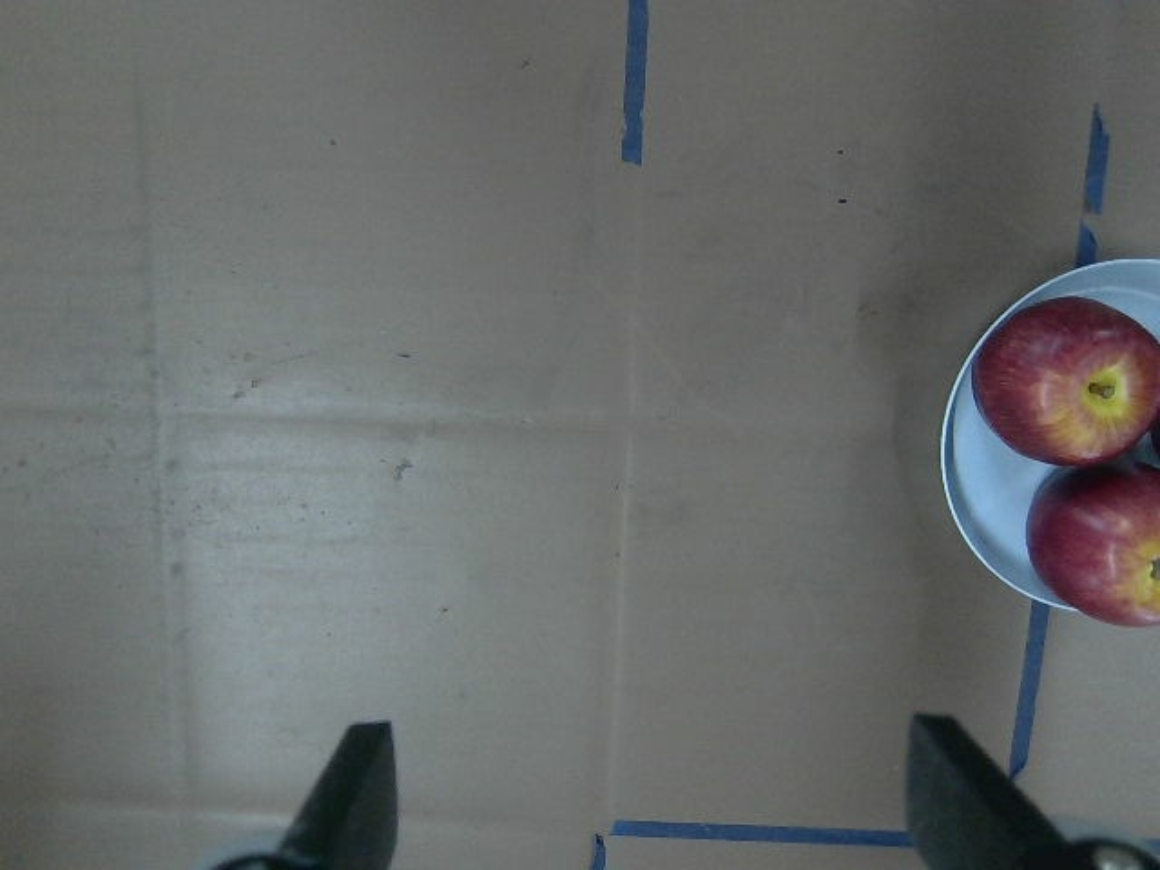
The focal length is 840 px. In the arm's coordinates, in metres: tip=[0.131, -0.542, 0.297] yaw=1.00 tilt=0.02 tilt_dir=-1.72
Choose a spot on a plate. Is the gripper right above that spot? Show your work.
Plate: at (992, 481)
Going straight down, the gripper lands at: (619, 486)
Offset right in the picture ~ 0.200 m
Offset up in the picture ~ 0.001 m
Picture right, in the arm's axes = (cos(yaw), sin(yaw)) = (cos(1.00), sin(1.00)) = (0.540, 0.841)
Picture up, in the arm's axes = (-sin(yaw), cos(yaw)) = (-0.841, 0.540)
Move = offset right * picture right + offset up * picture up = 0.200 * (0.540, 0.841) + 0.001 * (-0.841, 0.540) = (0.107, 0.169) m
Target = tip + move = (0.131, -0.542) + (0.107, 0.169) = (0.238, -0.373) m
Length of the move = sqrt(0.107**2 + 0.169**2) = 0.200 m
Lined up (within 0.02 m)? 0.200 >= 0.02, so no
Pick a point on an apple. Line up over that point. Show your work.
Apple: at (1064, 379)
Going straight down, the gripper lands at: (619, 486)
Offset right in the picture ~ 0.198 m
Offset up in the picture ~ 0.057 m
Picture right, in the arm's axes = (cos(yaw), sin(yaw)) = (cos(1.00), sin(1.00)) = (0.540, 0.841)
Picture up, in the arm's axes = (-sin(yaw), cos(yaw)) = (-0.841, 0.540)
Move = offset right * picture right + offset up * picture up = 0.198 * (0.540, 0.841) + 0.057 * (-0.841, 0.540) = (0.059, 0.197) m
Target = tip + move = (0.131, -0.542) + (0.059, 0.197) = (0.190, -0.345) m
Length of the move = sqrt(0.059**2 + 0.197**2) = 0.206 m
Already lined up (within 0.02 m)? 0.206 >= 0.02, so no
